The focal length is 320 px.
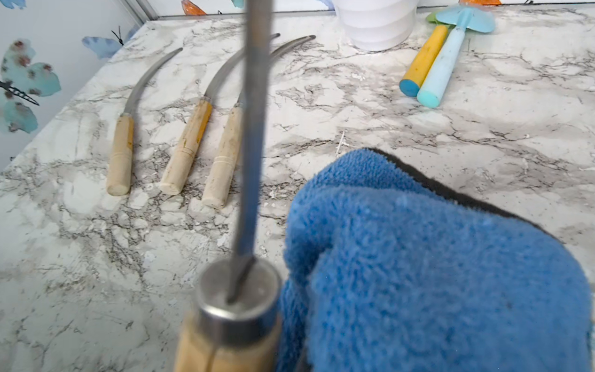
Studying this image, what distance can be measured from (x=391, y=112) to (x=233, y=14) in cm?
42.0

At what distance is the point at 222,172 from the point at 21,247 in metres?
0.267

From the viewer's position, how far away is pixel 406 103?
34.1 centimetres

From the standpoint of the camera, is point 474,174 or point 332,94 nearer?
point 474,174

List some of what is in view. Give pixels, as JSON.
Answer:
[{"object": "bunched blue rag", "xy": [434, 281]}]

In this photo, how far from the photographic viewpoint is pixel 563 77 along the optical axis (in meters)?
0.289

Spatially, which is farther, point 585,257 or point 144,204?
point 144,204

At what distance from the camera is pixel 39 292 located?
0.382 m

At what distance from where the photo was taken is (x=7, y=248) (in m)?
0.435

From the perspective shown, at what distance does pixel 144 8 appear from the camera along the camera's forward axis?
2.222 ft

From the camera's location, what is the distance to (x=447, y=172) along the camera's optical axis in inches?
11.24

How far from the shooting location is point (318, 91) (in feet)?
1.302

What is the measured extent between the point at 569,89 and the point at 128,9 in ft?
2.561

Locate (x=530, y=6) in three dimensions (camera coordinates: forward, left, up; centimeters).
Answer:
(36.0, -30.9, 22.2)

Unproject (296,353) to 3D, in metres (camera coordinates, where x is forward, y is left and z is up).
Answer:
(0.076, -0.001, -0.035)

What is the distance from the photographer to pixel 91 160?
0.473 meters

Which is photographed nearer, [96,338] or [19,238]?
[96,338]

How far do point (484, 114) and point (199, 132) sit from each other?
1.095 ft
